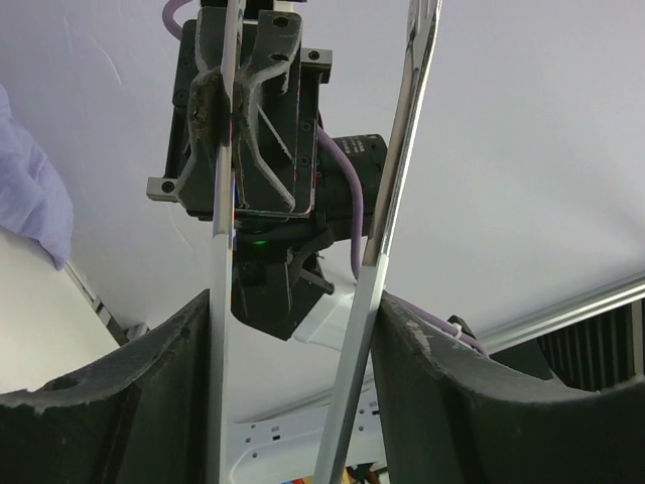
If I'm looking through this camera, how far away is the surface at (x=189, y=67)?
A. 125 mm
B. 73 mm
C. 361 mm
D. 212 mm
D
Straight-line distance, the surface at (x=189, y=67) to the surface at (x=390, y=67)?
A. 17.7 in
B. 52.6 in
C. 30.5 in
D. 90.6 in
A
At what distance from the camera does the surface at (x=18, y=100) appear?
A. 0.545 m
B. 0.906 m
A
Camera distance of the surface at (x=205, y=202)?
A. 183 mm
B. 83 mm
A
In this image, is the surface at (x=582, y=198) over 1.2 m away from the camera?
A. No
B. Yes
A
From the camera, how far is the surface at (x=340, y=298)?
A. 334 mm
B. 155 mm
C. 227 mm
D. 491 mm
A
